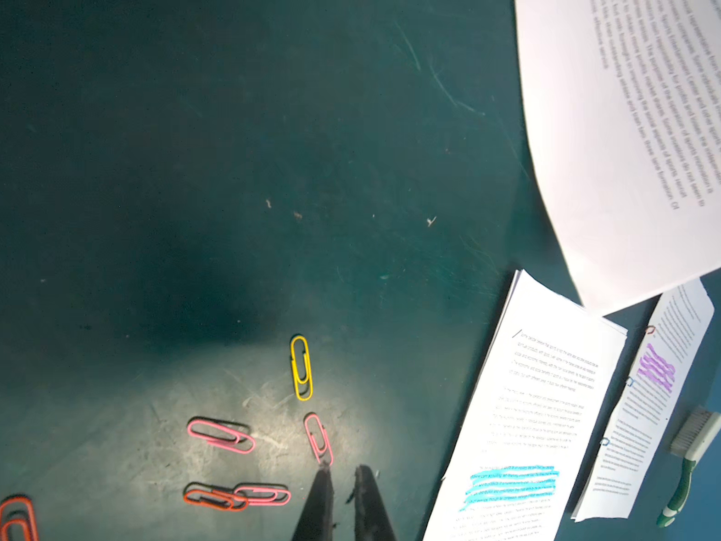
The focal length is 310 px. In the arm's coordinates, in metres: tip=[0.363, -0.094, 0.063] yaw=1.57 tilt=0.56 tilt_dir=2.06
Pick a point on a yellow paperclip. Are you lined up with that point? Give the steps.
Yellow paperclip: pixel (298, 381)
Spot straight below the gripper: (287, 396)
Error right in the image ≈ 0.006 m
Error up in the image ≈ 0.005 m
Image right, in the arm's axes = (cos(yaw), sin(yaw)) = (cos(1.57), sin(1.57)) = (0.001, 1.000)
Image up, in the arm's axes = (-sin(yaw), cos(yaw)) = (-1.000, 0.001)
Move = error right * image right + error up * image up = 0.006 * (0.001, 1.000) + 0.005 * (-1.000, 0.001) = (-0.005, 0.006) m
New position = tip + move = (0.363, -0.094) + (-0.005, 0.006) = (0.358, -0.088) m
Distance to move = sqrt((-0.005)^2 + 0.006^2) = 0.008 m
Lined up (within 0.02 m)? 0.008 < 0.02, so yes
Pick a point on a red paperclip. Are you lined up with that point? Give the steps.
Red paperclip: pixel (29, 523)
Spot straight below the gripper: (287, 396)
Error right in the image ≈ -0.091 m
Error up in the image ≈ -0.020 m
Image right, in the arm's axes = (cos(yaw), sin(yaw)) = (cos(1.57), sin(1.57)) = (0.001, 1.000)
Image up, in the arm's axes = (-sin(yaw), cos(yaw)) = (-1.000, 0.001)
Move = error right * image right + error up * image up = -0.091 * (0.001, 1.000) + (-0.020) * (-1.000, 0.001) = (0.020, -0.091) m
New position = tip + move = (0.363, -0.094) + (0.020, -0.091) = (0.383, -0.185) m
Distance to move = sqrt(0.020^2 + (-0.091)^2) = 0.093 m
Lined up (within 0.02 m)? 0.093 >= 0.02, so no
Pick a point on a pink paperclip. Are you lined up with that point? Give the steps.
Pink paperclip: pixel (231, 444)
Spot straight below the gripper: (287, 396)
Error right in the image ≈ -0.025 m
Error up in the image ≈ -0.014 m
Image right, in the arm's axes = (cos(yaw), sin(yaw)) = (cos(1.57), sin(1.57)) = (0.001, 1.000)
Image up, in the arm's axes = (-sin(yaw), cos(yaw)) = (-1.000, 0.001)
Move = error right * image right + error up * image up = -0.025 * (0.001, 1.000) + (-0.014) * (-1.000, 0.001) = (0.014, -0.025) m
New position = tip + move = (0.363, -0.094) + (0.014, -0.025) = (0.377, -0.119) m
Distance to move = sqrt(0.014^2 + (-0.025)^2) = 0.029 m
Lined up (within 0.02 m)? 0.029 >= 0.02, so no
